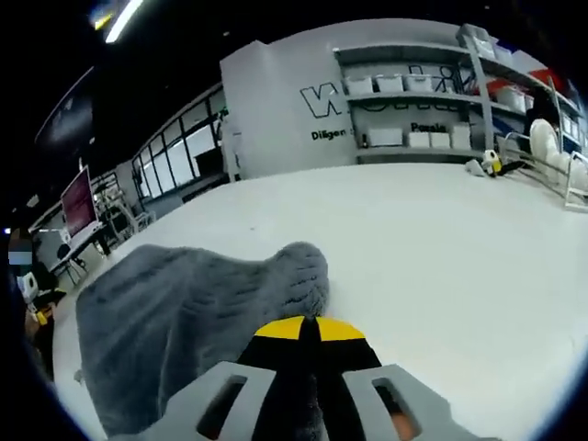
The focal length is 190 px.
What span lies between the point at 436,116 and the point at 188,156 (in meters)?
4.915

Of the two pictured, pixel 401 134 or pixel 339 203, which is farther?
pixel 401 134

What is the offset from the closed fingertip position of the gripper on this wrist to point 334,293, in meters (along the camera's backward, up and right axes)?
(-0.068, -0.012, 0.019)

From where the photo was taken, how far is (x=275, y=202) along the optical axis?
52.6 centimetres

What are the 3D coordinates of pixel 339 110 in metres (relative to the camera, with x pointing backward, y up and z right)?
(-2.093, 1.490, 0.423)

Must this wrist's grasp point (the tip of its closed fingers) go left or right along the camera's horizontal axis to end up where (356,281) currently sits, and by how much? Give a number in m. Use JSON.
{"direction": "right", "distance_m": 0.045}

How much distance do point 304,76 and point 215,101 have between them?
6.813 feet

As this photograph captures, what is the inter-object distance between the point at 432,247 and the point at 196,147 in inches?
185.58

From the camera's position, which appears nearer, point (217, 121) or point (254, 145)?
point (254, 145)

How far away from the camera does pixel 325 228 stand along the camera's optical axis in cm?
33.2

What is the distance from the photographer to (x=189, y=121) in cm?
333.8

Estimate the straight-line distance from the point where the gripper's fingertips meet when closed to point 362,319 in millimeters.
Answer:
57

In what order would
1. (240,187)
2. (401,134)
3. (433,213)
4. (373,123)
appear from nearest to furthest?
(433,213)
(240,187)
(401,134)
(373,123)

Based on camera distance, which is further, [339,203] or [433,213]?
[339,203]

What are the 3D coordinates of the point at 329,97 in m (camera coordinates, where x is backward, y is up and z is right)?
(-2.044, 1.665, 0.298)

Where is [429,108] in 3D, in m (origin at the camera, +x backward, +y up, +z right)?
(-1.670, 1.468, 1.506)

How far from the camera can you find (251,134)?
2.432 meters

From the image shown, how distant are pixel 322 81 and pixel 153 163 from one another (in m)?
5.464

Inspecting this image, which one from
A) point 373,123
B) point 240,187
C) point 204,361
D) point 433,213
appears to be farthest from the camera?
point 373,123

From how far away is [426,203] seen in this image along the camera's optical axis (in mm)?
340

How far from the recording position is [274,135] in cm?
241.2

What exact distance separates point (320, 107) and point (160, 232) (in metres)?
2.352

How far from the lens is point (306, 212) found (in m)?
0.411

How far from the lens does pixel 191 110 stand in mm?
3178

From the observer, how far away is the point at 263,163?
2.613m

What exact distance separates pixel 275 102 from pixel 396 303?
8.977ft

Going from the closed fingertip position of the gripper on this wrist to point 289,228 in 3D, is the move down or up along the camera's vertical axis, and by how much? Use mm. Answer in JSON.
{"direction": "up", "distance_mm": 57}
